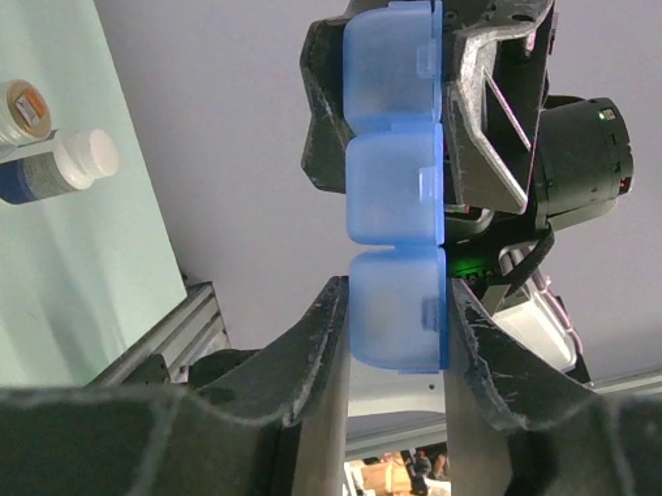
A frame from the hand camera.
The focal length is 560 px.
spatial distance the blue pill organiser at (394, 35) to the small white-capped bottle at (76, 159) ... 396 mm
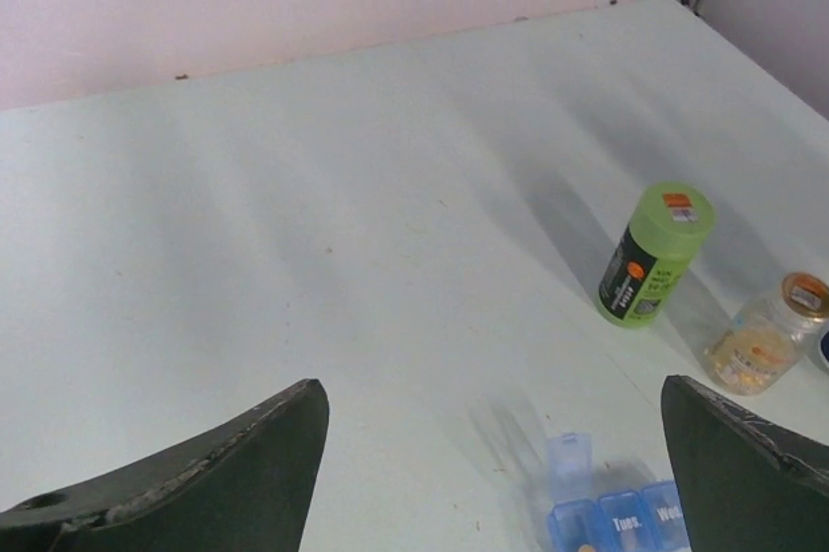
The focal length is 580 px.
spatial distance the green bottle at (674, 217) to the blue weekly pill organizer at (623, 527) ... 192 mm
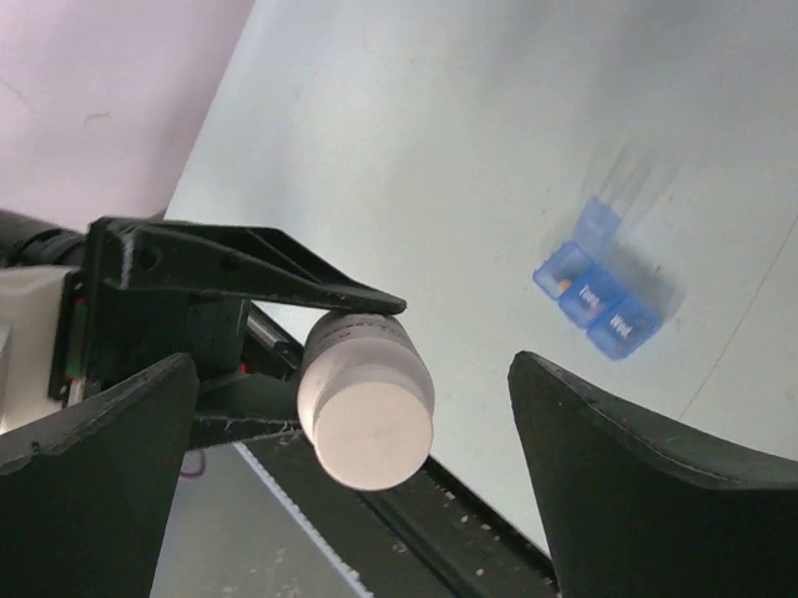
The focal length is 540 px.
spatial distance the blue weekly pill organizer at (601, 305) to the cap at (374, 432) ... 252 mm
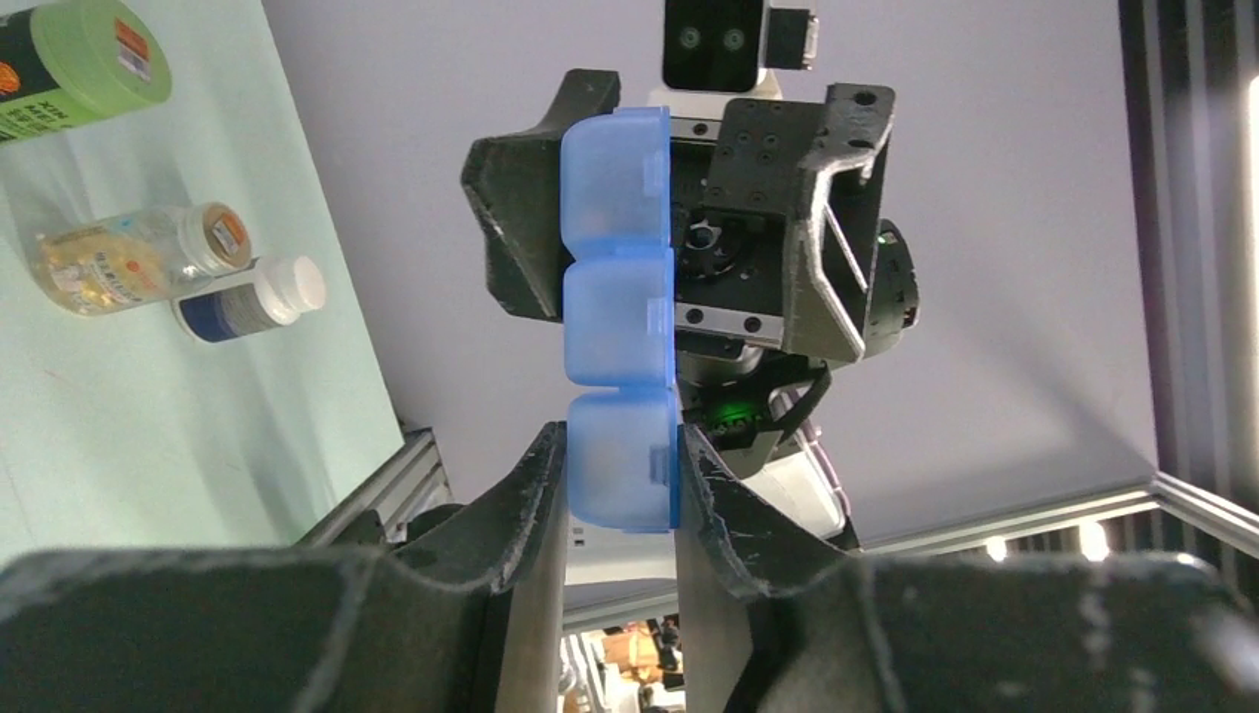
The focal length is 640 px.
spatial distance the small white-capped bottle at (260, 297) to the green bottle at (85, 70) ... 170 mm
